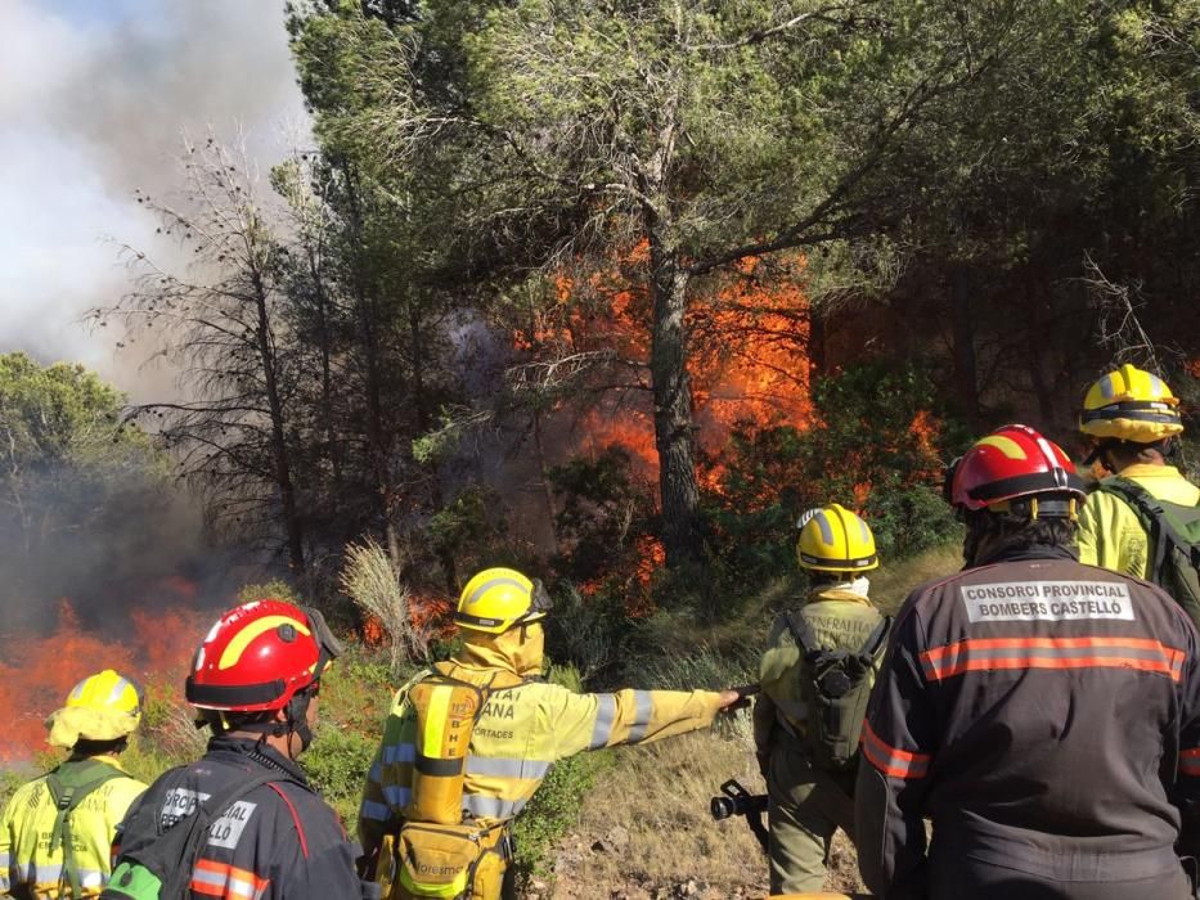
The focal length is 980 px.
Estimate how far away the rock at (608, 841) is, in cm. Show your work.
Edge pixels: (593, 842), (629, 841)
True span ≈ 20.9 cm
Span in the image = √((629 - 593)² + (842 - 841)²) = 36 px
Depth = focal length · true span / span in the image = 980 · 20.9 / 36 = 568.9 cm
